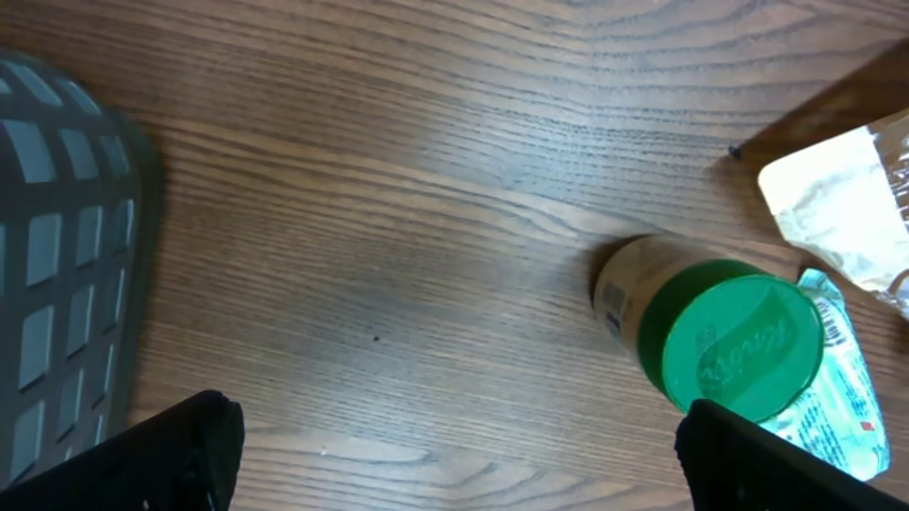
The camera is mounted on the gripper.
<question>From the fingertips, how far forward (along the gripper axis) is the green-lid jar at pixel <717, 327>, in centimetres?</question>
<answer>That'd be 7.7 cm.</answer>
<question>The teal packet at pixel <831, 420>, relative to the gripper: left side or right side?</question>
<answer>From what I can see, right.</answer>
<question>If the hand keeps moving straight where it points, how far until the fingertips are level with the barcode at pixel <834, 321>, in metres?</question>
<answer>Something like 0.133 m.</answer>
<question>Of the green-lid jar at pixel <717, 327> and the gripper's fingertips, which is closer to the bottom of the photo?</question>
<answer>The gripper's fingertips are closer to the bottom edge than the green-lid jar at pixel <717, 327>.</answer>
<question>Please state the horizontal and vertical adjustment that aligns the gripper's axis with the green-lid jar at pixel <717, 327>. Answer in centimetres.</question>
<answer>The alignment correction needed for the green-lid jar at pixel <717, 327> in the gripper frame is 10.2 cm right and 3.0 cm down.</answer>
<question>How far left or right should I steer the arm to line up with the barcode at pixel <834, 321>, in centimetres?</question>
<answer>About 20.2 cm right.</answer>
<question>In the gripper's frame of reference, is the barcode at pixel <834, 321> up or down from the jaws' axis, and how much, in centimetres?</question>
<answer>For the arm to point straight at the barcode at pixel <834, 321>, its up/down shift in the tool frame is 6.6 cm down.</answer>
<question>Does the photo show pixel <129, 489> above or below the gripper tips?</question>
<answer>Pixel <129, 489> appears below the gripper tips in the photo.</answer>
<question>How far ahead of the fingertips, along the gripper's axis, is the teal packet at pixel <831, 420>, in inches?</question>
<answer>It's 4.5 in.</answer>
